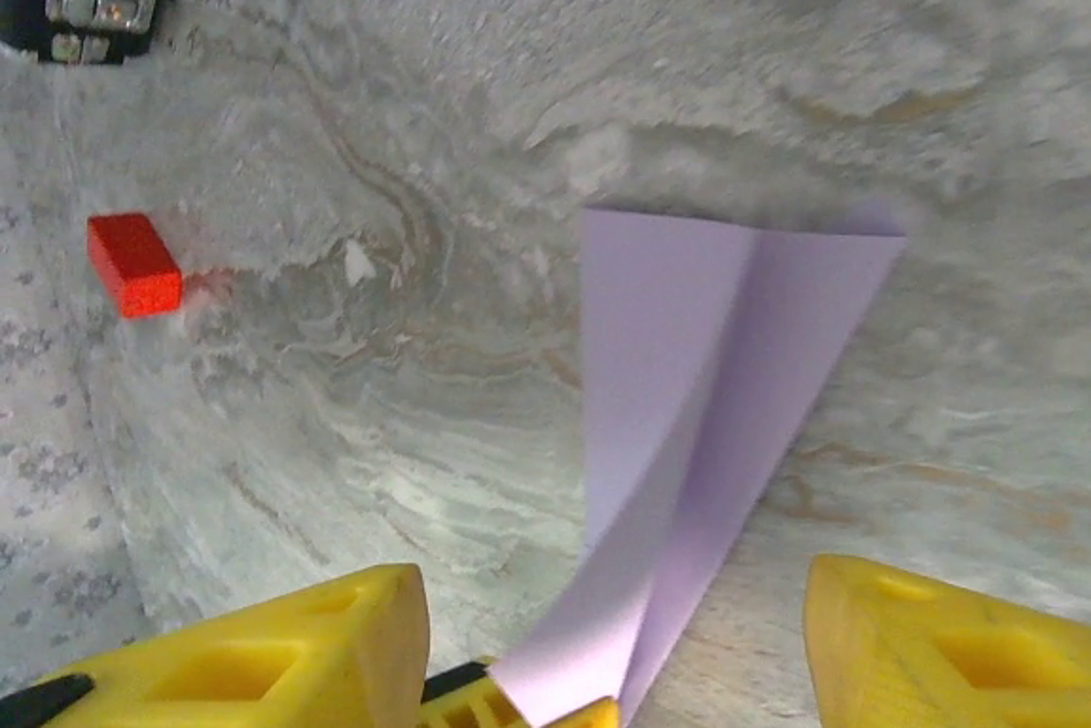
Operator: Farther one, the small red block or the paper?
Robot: Looks like the small red block.
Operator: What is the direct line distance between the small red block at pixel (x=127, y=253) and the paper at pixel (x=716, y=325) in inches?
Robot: I get 15.1 inches.
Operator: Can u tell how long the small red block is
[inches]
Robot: close to 2.6 inches
